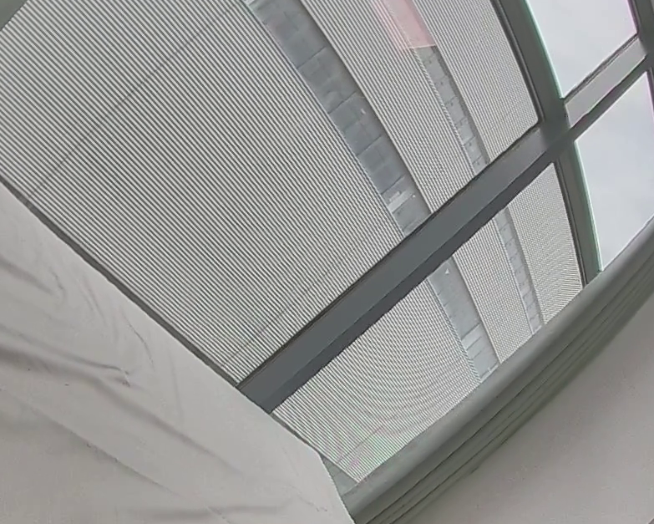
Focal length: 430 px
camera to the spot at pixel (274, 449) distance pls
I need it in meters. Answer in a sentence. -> In camera coordinates, the spot at pixel (274, 449) has a depth of 1.185 meters.
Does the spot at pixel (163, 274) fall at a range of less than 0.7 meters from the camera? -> no
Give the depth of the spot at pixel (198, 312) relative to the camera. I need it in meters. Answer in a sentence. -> The camera is separated from the spot at pixel (198, 312) by 1.357 meters.
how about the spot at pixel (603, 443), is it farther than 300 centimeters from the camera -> no
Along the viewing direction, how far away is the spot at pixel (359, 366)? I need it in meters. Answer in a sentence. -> The camera sees the spot at pixel (359, 366) at a depth of 1.608 meters.
